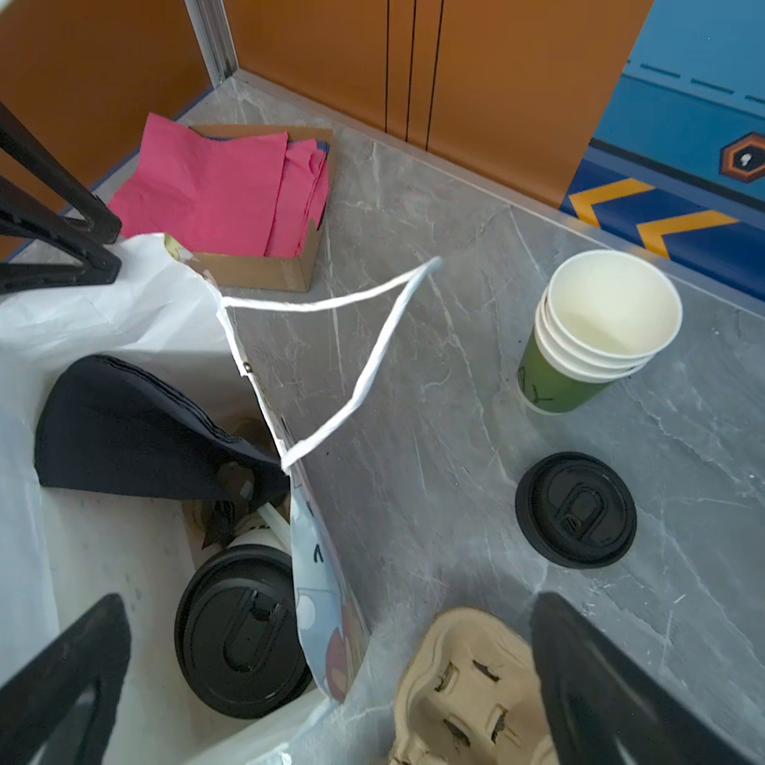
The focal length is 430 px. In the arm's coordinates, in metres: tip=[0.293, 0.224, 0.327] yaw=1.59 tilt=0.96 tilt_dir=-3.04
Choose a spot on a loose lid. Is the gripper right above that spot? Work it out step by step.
Loose lid: pixel (577, 510)
Where the gripper would land: (369, 621)
Error right in the picture: about 0.175 m
Error up in the picture: about 0.078 m
Picture right, in the arm's axes = (cos(yaw), sin(yaw)) = (cos(1.59), sin(1.59)) = (-0.019, 1.000)
Picture up, in the arm's axes = (-sin(yaw), cos(yaw)) = (-1.000, -0.019)
Move = error right * picture right + error up * picture up = 0.175 * (-0.019, 1.000) + 0.078 * (-1.000, -0.019) = (-0.081, 0.174) m
Target = tip + move = (0.293, 0.224) + (-0.081, 0.174) = (0.212, 0.398) m
Length of the move = sqrt((-0.081)^2 + 0.174^2) = 0.192 m
Lined up (within 0.02 m)? 0.192 >= 0.02, so no
